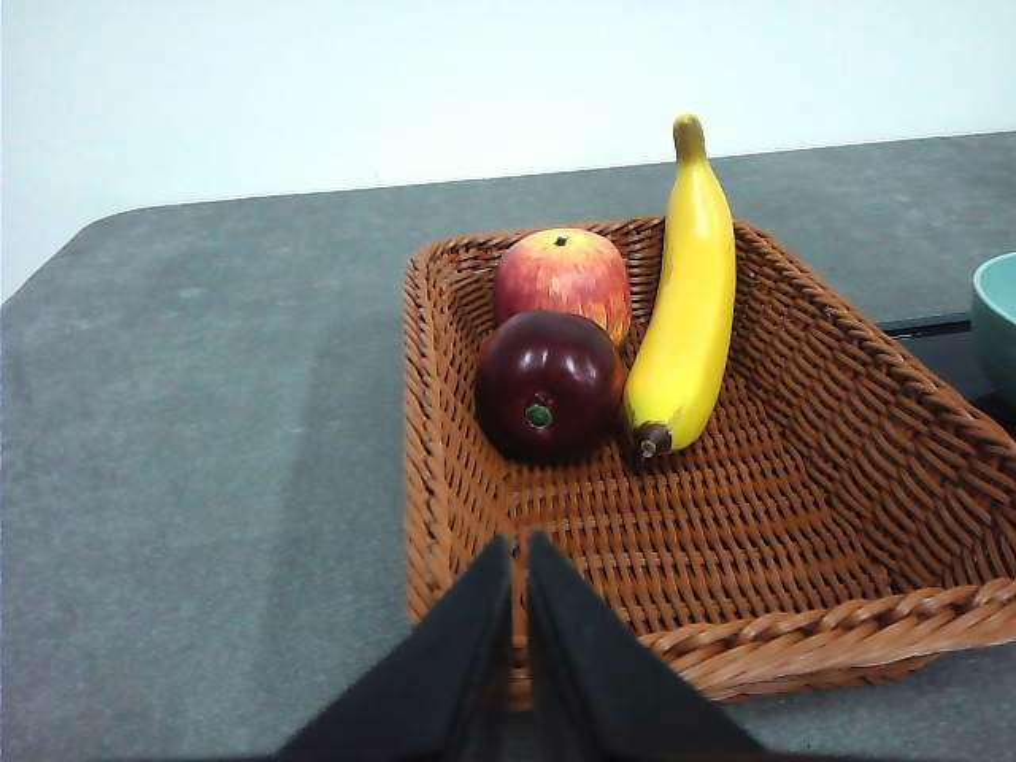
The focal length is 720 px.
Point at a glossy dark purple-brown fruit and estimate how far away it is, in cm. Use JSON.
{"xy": [551, 365], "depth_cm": 28.8}
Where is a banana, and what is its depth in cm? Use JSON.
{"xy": [672, 388], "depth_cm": 29.2}
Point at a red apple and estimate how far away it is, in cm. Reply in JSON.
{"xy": [562, 269], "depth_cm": 34.1}
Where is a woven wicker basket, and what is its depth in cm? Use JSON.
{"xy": [827, 540], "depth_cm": 27.1}
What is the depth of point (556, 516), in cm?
28.9
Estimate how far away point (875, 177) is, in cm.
65.7
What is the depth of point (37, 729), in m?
0.229
